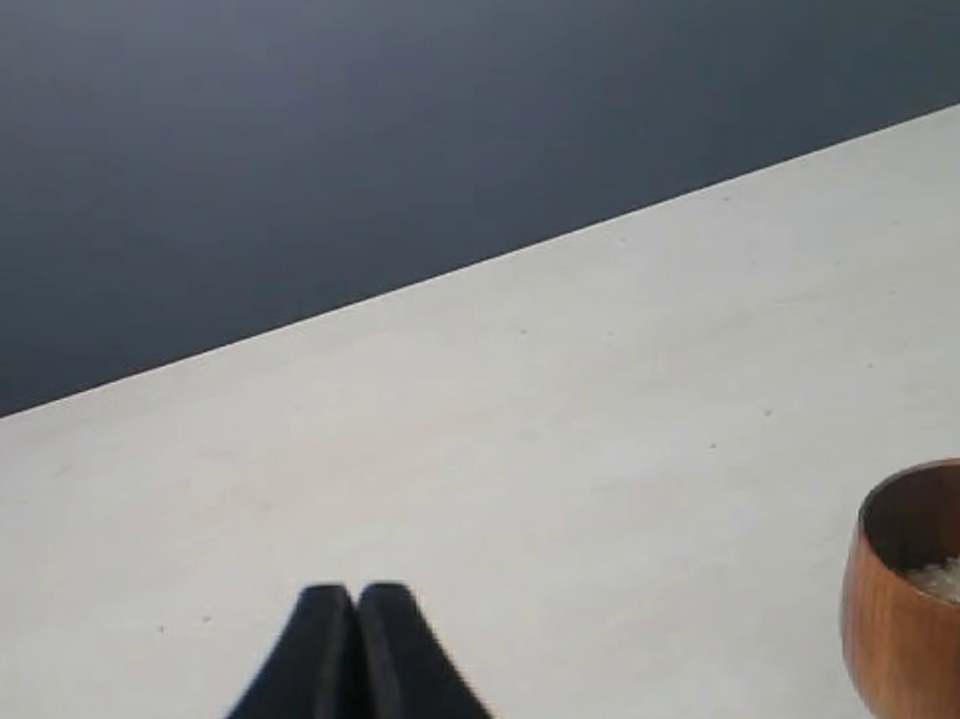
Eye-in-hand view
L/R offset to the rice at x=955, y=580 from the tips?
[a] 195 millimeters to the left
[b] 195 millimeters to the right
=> b
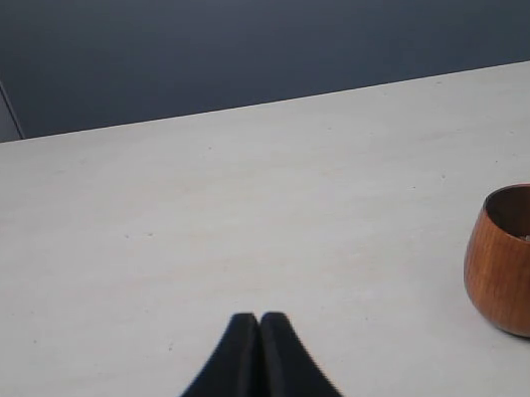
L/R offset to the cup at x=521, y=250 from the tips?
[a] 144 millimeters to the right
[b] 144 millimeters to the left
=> a
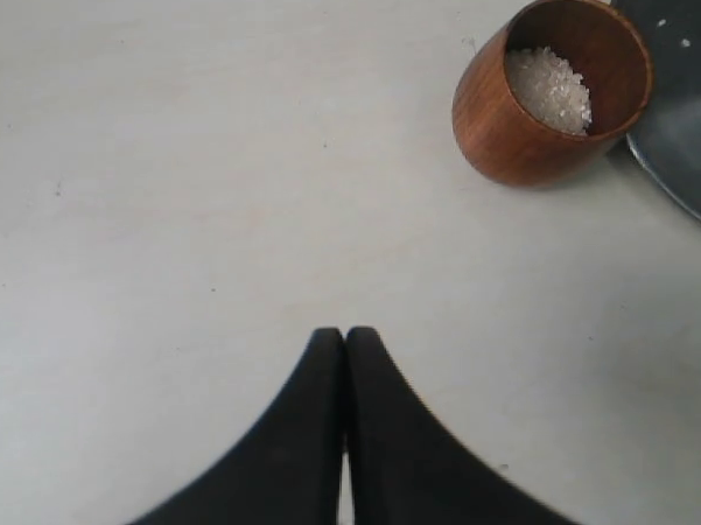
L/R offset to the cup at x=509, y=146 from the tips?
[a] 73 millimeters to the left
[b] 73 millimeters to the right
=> b
